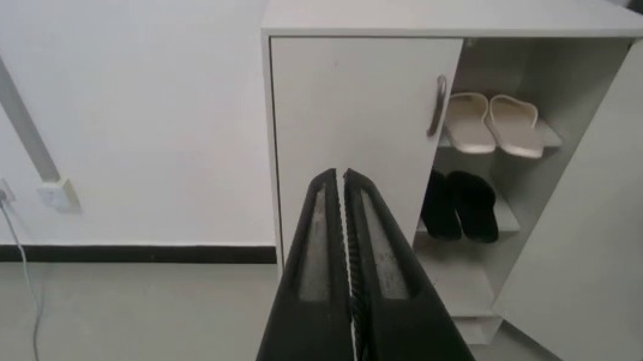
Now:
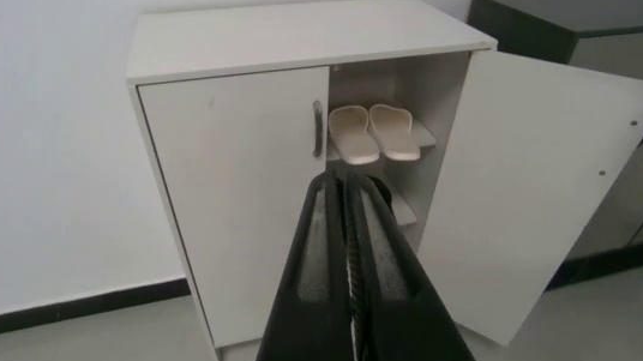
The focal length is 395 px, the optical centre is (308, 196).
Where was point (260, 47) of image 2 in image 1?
[394, 13]
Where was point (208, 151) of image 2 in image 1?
[323, 113]
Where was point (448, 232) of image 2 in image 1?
[557, 245]
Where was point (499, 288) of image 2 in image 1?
[608, 320]
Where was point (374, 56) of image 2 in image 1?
[517, 33]
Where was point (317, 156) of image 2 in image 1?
[430, 136]
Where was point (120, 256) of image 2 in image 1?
[214, 212]
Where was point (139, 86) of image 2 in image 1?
[272, 38]
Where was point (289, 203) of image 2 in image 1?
[391, 181]
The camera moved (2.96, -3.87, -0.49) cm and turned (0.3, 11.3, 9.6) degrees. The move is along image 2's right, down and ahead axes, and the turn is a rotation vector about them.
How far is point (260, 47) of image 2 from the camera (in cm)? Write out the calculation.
Same point in image 1: (394, 13)
Lens distortion: small
Without the rotation = (394, 13) rotated by (-0.3, -11.3, -9.6) degrees = (284, 13)
Shift in y = 13 - 47 = -34 px
Pixels from centre = 13 - 196 = -183 px
Depth = (focal length * move down - pixels from centre * move ahead) / shift = (395 * (-3.87) - (-183) * (-0.49)) / (-34) = (-1528.65 - 89.67) / (-34) = -1618.32 / (-34) = 47.6 cm
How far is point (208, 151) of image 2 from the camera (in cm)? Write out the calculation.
Same point in image 1: (323, 113)
Lens distortion: small
Without the rotation = (323, 113) rotated by (-0.3, -11.3, -9.6) degrees = (231, 119)
Shift in y = 119 - 151 = -32 px
Pixels from centre = 119 - 196 = -77 px
Depth = (focal length * move down - pixels from centre * move ahead) / shift = (395 * (-3.87) - (-77) * (-0.49)) / (-32) = (-1528.65 - 37.73) / (-32) = -1566.38 / (-32) = 48.9 cm
